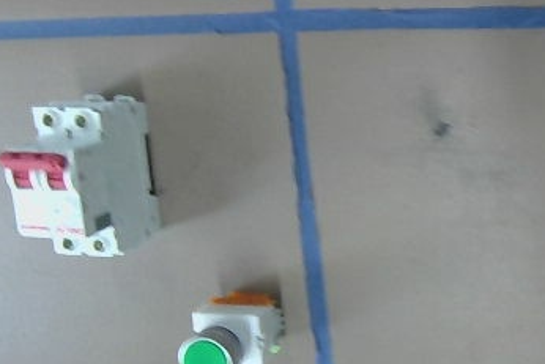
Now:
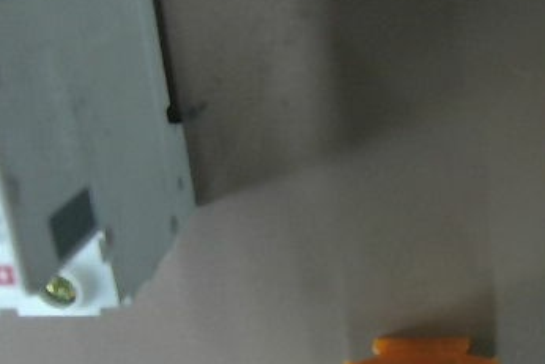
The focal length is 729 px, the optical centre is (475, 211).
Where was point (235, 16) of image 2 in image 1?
[176, 157]
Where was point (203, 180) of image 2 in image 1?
[164, 219]
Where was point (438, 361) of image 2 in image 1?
[250, 300]
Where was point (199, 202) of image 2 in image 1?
[161, 227]
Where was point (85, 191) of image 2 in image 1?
[109, 213]
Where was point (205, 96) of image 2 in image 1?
[166, 186]
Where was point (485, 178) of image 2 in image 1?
[270, 223]
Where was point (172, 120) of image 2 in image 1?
[151, 194]
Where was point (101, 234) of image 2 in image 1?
[114, 228]
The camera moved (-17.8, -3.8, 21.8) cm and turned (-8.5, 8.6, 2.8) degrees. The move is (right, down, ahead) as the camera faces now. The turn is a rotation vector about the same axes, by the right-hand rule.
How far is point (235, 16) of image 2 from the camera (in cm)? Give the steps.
Match in image 1: (176, 157)
Lens distortion: small
Without the rotation = (176, 157) rotated by (8.5, -8.6, -2.8) degrees = (25, 56)
Disparity in x = 25 − 235 = -210 px
Pixels from centre = 25 − 475 = -450 px
Depth = (focal length × move right − pixels from centre × move ahead) / disparity = (729 × (-17.8) − (-450) × 21.8) / (-210) = (-12976.2 − (-9810)) / (-210) = -3166.2 / (-210) = 15.1 cm
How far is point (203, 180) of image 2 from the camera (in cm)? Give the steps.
Match in image 1: (164, 219)
Lens distortion: small
Without the rotation = (164, 219) rotated by (8.5, -8.6, -2.8) degrees = (19, 126)
Disparity in x = 19 − 203 = -184 px
Pixels from centre = 19 − 475 = -456 px
Depth = (focal length × move right − pixels from centre × move ahead) / disparity = (729 × (-17.8) − (-456) × 21.8) / (-184) = (-12976.2 − (-9940.8)) / (-184) = -3035.4 / (-184) = 16.5 cm
